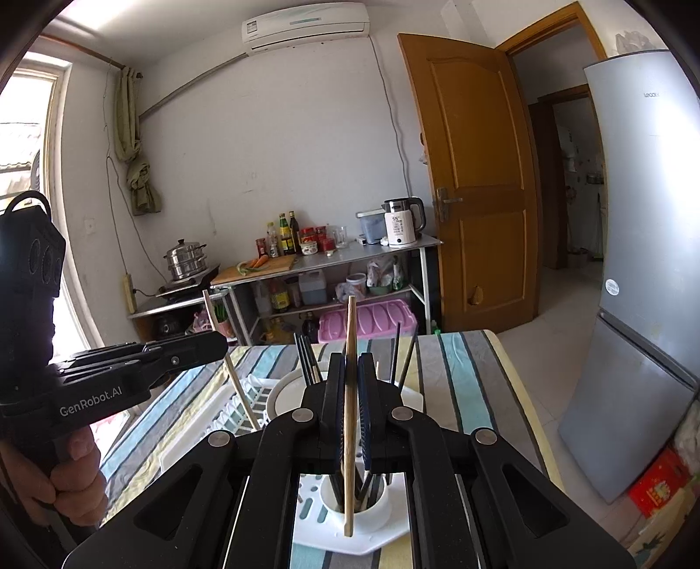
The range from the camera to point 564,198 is 2.21 meters.
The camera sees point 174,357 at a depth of 0.12 meters.
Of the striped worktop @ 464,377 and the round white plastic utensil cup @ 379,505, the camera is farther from the striped worktop.
